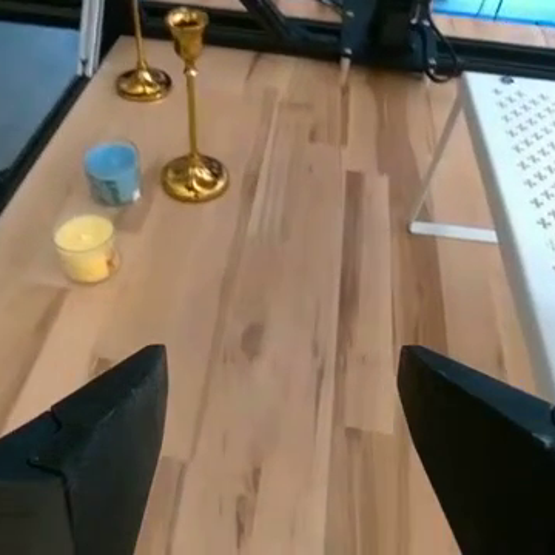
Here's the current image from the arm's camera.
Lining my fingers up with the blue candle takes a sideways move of 5 in to the left.
